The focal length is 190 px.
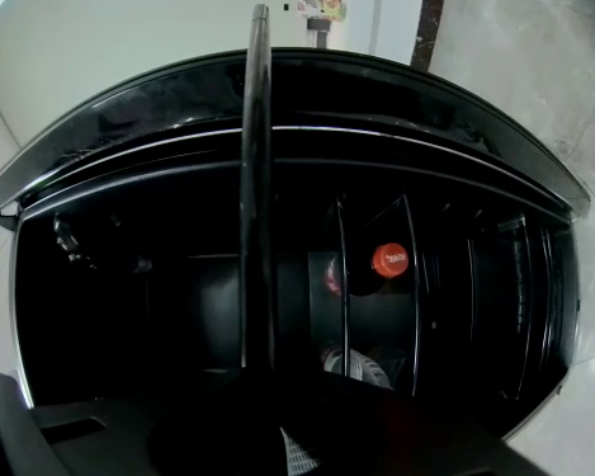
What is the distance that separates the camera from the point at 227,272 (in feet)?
1.373

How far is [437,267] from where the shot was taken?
455 millimetres

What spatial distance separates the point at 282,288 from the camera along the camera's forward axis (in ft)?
1.332

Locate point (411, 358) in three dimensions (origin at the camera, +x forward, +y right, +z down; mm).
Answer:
(162, 122, 119)

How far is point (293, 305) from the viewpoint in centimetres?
39.6

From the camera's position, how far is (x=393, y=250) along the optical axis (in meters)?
0.165

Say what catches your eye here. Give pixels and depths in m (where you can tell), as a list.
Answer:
- thin dark shelf (381, 302)
- red-capped bottle (388, 260): 0.163 m

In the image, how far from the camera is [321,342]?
37.3 cm

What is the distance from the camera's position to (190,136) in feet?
0.406

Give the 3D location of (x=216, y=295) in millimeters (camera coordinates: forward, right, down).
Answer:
(401, -186, 129)

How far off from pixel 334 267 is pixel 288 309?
0.202 m

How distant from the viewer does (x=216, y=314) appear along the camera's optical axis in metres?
0.390

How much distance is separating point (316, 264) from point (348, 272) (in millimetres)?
241
